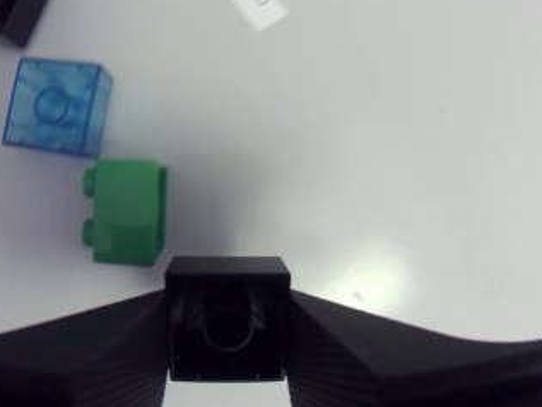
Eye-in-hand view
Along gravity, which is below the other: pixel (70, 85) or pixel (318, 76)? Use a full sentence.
The one that's lower is pixel (318, 76).
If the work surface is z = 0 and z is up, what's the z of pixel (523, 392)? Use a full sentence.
Measured up from the work surface, pixel (523, 392) is at 11.1 cm.
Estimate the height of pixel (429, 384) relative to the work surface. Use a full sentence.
Relative to the work surface, the height of pixel (429, 384) is 10.9 cm.
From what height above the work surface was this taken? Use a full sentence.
The camera is 14.4 cm above the work surface.
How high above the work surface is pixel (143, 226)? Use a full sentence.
Measured up from the work surface, pixel (143, 226) is at 3.2 cm.
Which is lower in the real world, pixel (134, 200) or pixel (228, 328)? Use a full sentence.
Of pixel (134, 200) and pixel (228, 328), pixel (134, 200) is lower.
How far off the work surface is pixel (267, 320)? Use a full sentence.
Relative to the work surface, the height of pixel (267, 320) is 5.2 cm.
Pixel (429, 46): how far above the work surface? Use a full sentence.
Pixel (429, 46) is 0.0 cm above the work surface.
